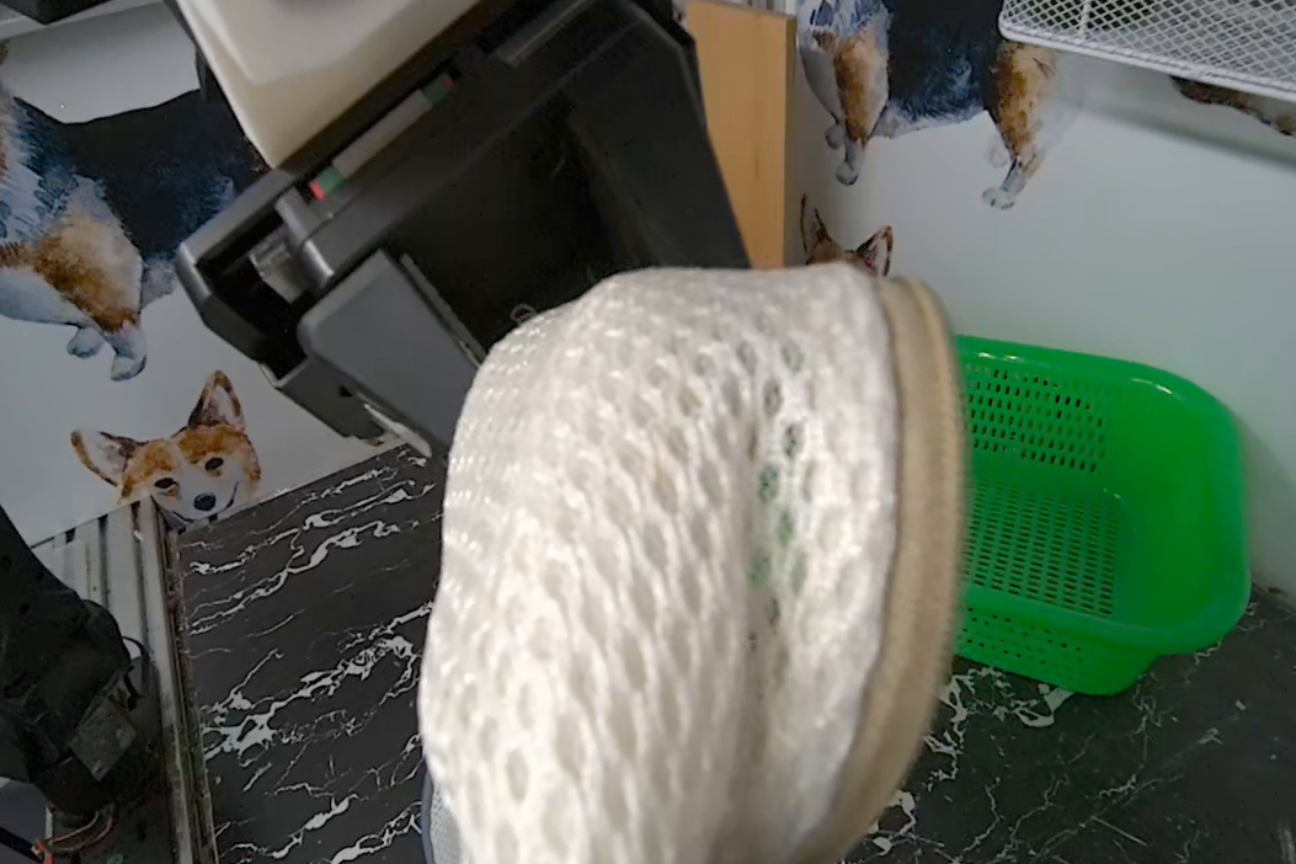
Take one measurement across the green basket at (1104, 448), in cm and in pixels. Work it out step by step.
Actual size ≈ 24.9 cm
Opposite edges: (1103, 694), (1104, 358)
Apparent size = √((1104 - 1103)² + (694 - 358)²) = 336 px
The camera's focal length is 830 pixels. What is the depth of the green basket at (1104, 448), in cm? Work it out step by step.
Depth = focal length · actual size / apparent size = 830 · 24.9 / 336 = 61.5 cm
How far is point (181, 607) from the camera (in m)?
0.708
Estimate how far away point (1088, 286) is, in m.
0.663
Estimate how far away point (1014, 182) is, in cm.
69.1
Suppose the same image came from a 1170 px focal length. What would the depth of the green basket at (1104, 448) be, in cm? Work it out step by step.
Depth = focal length · actual size / apparent size = 1170 · 24.9 / 336 = 86.7 cm
